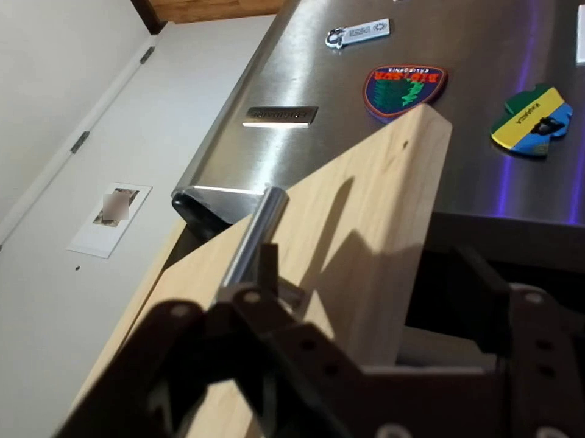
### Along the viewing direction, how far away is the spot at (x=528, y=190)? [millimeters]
338 millimeters from the camera.

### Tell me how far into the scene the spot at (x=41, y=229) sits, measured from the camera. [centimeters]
Around 183.9 centimeters.

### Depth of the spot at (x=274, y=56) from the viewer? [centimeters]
Its depth is about 55.3 centimeters.

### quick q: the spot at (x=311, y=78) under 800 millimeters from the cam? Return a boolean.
True

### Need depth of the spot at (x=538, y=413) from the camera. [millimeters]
75 millimeters from the camera.

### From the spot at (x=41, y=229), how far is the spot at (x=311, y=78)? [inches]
67.9 inches or so.

